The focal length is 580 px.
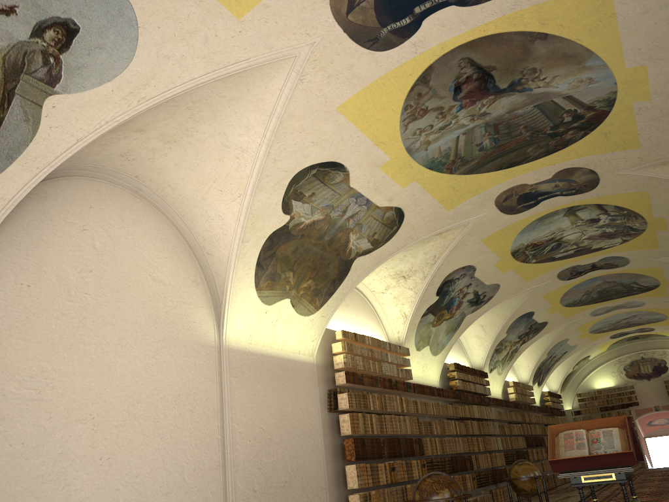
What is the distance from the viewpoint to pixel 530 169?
42.6 feet

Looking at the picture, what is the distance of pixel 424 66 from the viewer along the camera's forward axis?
9206 mm

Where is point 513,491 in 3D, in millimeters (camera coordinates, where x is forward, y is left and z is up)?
(20572, -6346, -8139)

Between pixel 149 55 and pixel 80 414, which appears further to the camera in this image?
pixel 80 414

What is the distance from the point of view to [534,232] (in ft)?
54.3

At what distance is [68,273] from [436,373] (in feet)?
45.9

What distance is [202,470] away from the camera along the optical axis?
957 cm

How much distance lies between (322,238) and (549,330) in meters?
18.7

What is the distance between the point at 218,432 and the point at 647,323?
1113 inches

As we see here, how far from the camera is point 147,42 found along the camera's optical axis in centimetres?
721

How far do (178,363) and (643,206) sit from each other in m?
12.3

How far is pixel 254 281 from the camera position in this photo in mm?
11239

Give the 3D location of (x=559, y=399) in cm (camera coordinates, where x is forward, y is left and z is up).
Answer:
(3539, -1375, -837)

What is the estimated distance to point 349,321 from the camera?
51.1 ft

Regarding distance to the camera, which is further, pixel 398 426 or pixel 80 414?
pixel 398 426

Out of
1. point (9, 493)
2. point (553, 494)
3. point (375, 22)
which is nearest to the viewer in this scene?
point (9, 493)

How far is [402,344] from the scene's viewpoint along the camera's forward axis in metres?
17.2

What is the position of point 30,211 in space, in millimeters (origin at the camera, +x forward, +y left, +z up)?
(8103, 4254, 715)

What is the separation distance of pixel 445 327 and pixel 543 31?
11.9 m

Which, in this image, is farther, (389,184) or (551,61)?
(389,184)

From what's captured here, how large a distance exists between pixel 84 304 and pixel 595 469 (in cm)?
817

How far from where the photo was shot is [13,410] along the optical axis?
715cm

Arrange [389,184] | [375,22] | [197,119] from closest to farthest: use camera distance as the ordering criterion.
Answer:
[375,22], [197,119], [389,184]
